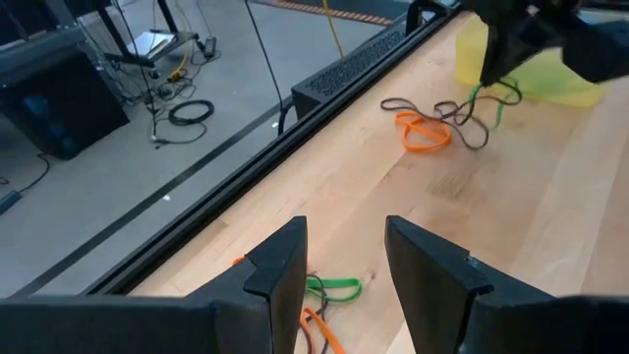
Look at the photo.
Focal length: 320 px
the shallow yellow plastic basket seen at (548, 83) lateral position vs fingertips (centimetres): right by 28
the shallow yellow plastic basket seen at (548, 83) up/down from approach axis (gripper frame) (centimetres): up by 4
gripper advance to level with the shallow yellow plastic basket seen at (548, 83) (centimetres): 31
